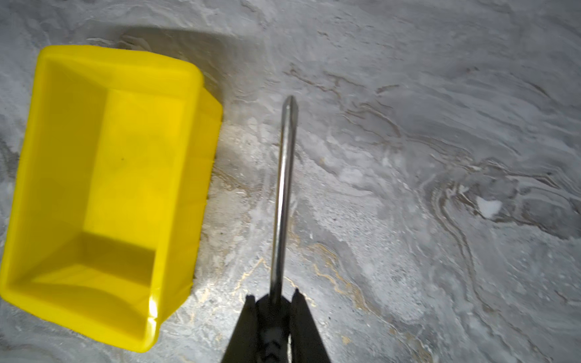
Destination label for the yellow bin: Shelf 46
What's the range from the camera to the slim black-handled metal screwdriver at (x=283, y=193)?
0.086 meters.
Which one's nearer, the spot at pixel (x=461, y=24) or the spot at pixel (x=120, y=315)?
The spot at pixel (x=120, y=315).
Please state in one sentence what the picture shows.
The picture shows a yellow plastic bin beside a slim metal tool with a pointed tip, above a grey marbled surface.
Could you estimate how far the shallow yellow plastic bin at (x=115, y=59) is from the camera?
0.201 meters.
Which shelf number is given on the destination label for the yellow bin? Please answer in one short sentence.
The destination label gives shelf 46.
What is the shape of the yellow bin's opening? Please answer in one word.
Rectangular
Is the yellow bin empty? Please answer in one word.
Yes
